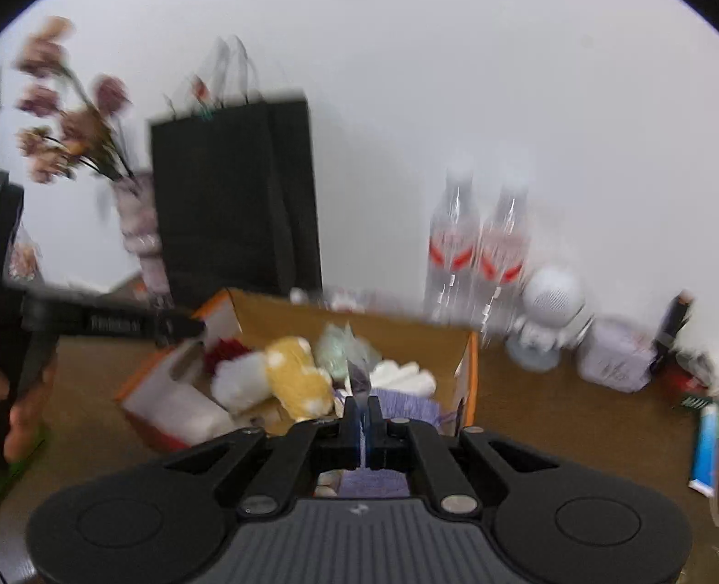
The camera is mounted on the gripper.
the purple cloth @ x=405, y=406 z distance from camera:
31.1 cm
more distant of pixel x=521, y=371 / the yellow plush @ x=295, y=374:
Pixel x=521, y=371
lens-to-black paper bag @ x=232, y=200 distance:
40.7 cm
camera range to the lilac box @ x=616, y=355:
34.4 cm
